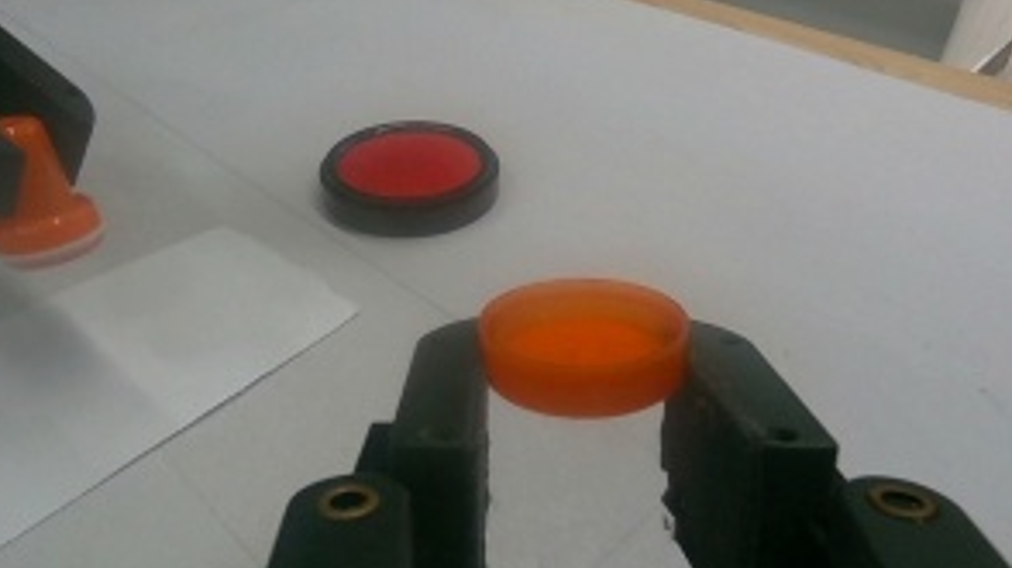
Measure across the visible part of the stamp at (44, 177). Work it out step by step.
Actual size ~ 3.2 cm
Endpoints: (44, 129), (44, 259)
Apparent size = 259 - 129 = 130 px
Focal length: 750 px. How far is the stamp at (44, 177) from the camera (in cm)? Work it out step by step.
Depth = focal length * actual size / apparent size = 750 * 3.2 / 130 = 18.5 cm
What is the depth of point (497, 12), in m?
0.454
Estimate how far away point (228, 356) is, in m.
0.223
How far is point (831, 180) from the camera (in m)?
0.305
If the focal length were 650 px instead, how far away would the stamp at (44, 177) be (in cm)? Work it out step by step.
Depth = focal length * actual size / apparent size = 650 * 3.2 / 130 = 16.0 cm
